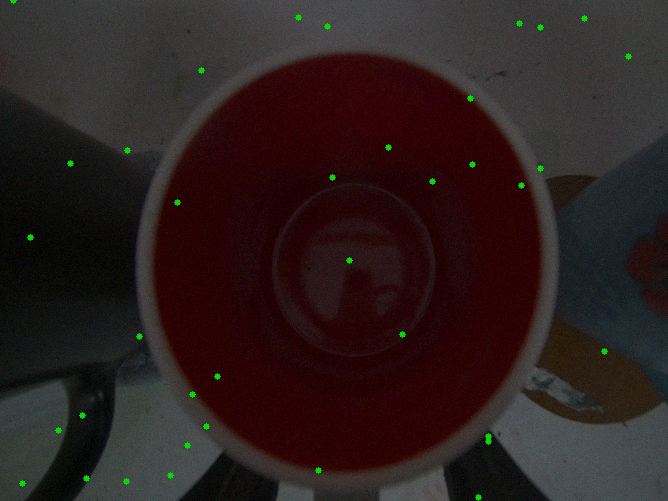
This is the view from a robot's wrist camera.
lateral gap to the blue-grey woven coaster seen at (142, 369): 10.3 cm left
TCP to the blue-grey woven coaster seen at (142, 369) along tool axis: 3.2 cm
